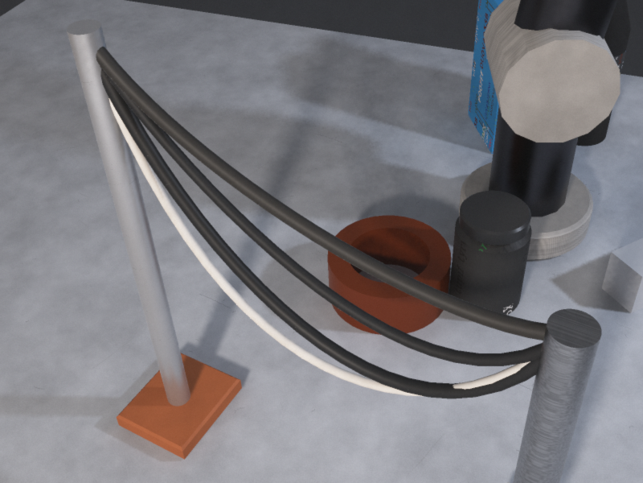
Estimate the camera's range to the jar at <491, 250>. (Unit: cm) No need to be exact. -> 67 cm
I need to know if the spot at <515, 432> is closer than 37 cm to the camera. (yes/no) -> no
depth check: the spot at <447, 216> vs the spot at <464, 36>, which is farther -> the spot at <464, 36>
From where this photo was taken, how far away is the spot at <545, 444>, in cm? No need to be exact. -> 43 cm
Tell me whether the spot at <477, 34> is closer to the camera than the spot at <550, 218>. (yes/no) -> no
Estimate the distance between the camera and the spot at <412, 183>. (Unit: cm) No need to be exact. -> 89 cm
